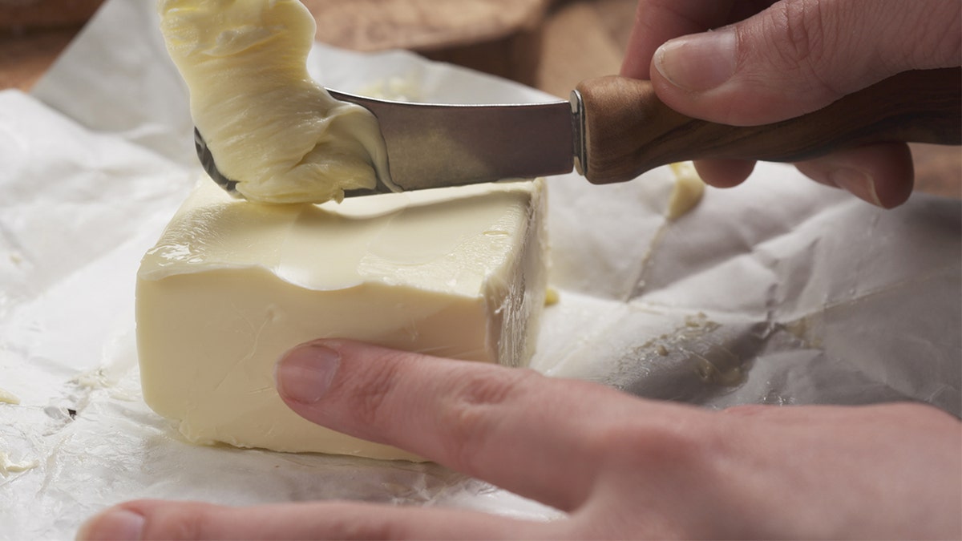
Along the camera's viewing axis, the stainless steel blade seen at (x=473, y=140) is 30.2 cm out.
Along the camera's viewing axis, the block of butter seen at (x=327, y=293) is 27.6 cm out.
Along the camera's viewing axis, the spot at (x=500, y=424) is 24.6 cm out.
